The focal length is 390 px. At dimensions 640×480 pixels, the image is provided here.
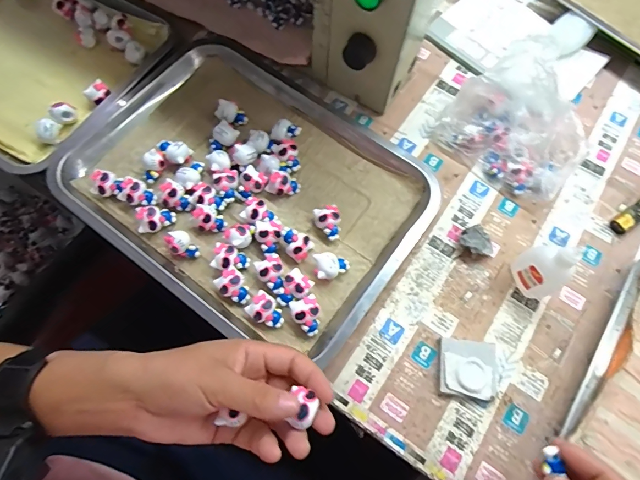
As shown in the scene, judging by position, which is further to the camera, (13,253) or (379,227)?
(13,253)

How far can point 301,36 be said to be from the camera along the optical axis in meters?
0.482

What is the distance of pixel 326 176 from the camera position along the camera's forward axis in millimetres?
425

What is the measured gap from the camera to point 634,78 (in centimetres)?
49.0

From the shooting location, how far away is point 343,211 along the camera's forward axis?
0.410 meters

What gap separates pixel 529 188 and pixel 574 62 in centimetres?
20.4

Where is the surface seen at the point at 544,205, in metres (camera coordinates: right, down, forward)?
(0.244, -0.037, 0.423)

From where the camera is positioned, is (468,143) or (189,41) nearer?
(468,143)

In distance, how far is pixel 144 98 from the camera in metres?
0.444

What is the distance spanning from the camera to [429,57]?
0.491 meters

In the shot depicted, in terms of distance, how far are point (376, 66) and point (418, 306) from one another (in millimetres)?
249

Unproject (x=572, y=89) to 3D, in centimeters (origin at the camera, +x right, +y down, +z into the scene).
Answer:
(31.2, -18.5, 48.0)

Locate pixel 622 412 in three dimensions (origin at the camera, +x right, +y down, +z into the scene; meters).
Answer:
(0.272, 0.155, 0.350)

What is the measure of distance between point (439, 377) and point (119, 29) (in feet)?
1.753

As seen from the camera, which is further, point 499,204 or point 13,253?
point 13,253

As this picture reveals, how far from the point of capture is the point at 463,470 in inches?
13.09

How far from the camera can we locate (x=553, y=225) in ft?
1.371

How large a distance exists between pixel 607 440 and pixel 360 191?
32.0 centimetres

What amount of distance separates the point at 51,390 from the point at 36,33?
475 millimetres

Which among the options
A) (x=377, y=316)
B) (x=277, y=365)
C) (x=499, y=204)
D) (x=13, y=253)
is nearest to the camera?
(x=277, y=365)

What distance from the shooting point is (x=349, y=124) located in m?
0.453

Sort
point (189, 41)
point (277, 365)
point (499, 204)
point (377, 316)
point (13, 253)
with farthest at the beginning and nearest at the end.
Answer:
1. point (13, 253)
2. point (189, 41)
3. point (499, 204)
4. point (377, 316)
5. point (277, 365)

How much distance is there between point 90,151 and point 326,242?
0.271 metres
